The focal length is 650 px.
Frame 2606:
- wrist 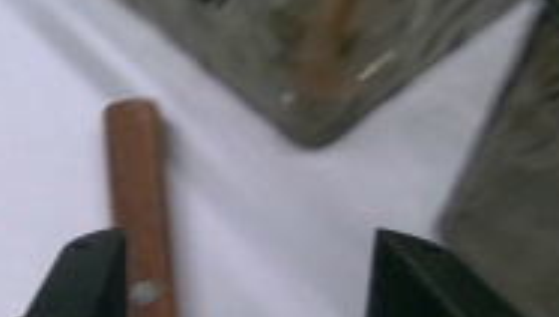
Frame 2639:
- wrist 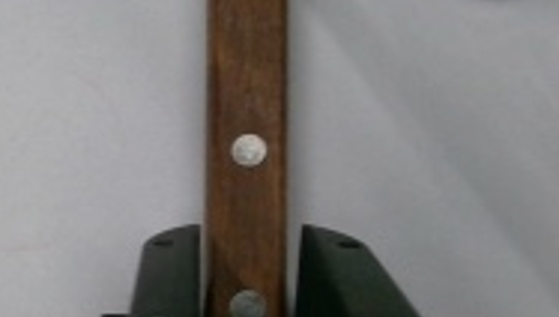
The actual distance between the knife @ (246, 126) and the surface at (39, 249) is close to 4.6 cm.
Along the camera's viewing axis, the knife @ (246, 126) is 9.5 cm out.
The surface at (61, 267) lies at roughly 11.0 cm from the camera.
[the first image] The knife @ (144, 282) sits 15.1 cm from the camera.
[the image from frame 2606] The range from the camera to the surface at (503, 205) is 14.3 cm.
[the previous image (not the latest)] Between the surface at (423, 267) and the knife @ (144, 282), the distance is 8.3 cm.
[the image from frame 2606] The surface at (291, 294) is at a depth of 16.1 cm.
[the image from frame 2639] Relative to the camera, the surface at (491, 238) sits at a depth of 12.2 cm.
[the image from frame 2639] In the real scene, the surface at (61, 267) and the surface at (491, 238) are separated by 7.7 cm, point to point.
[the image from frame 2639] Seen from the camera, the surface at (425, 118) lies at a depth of 13.1 cm.
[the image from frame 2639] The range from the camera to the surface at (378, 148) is 12.8 cm.
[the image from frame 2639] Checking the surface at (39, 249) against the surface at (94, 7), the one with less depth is the surface at (39, 249).
